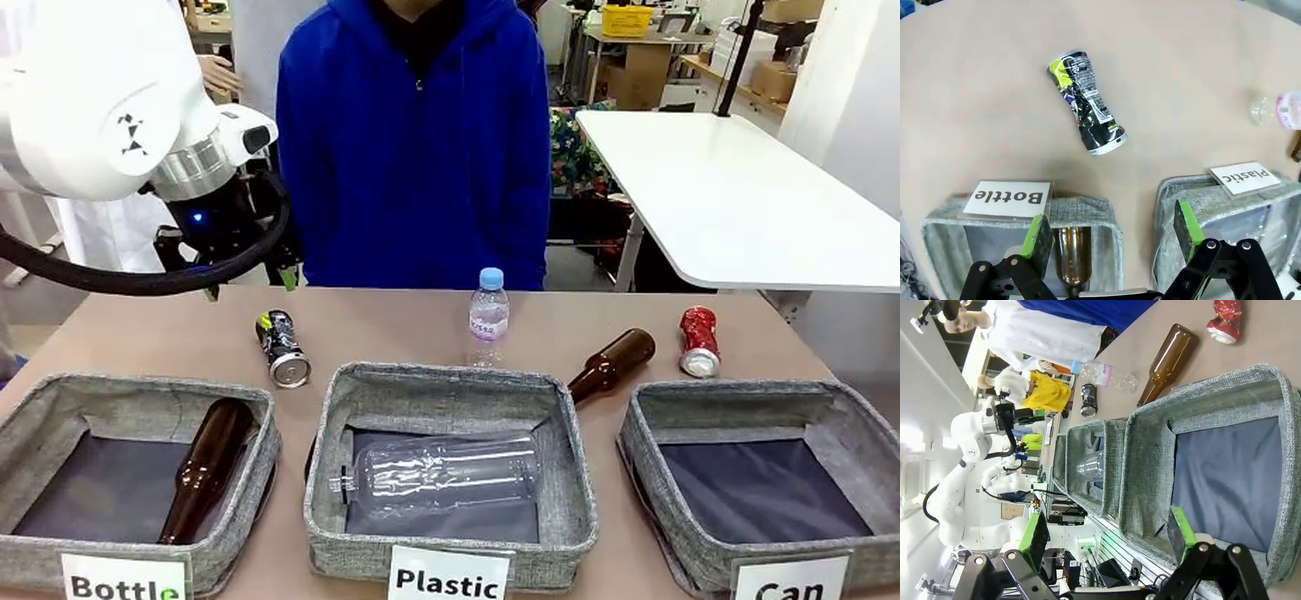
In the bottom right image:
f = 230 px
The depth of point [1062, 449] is 41.6 inches.
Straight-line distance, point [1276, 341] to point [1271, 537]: 9.8 inches.
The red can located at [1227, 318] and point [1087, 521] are 41.4 inches apart.
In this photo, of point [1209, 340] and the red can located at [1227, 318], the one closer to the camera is the red can located at [1227, 318].
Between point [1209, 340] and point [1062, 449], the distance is 32.8 inches.
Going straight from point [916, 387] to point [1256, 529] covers 131.0 inches.
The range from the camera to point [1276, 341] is 8.1 inches.
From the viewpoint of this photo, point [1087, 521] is 44.1 inches away.
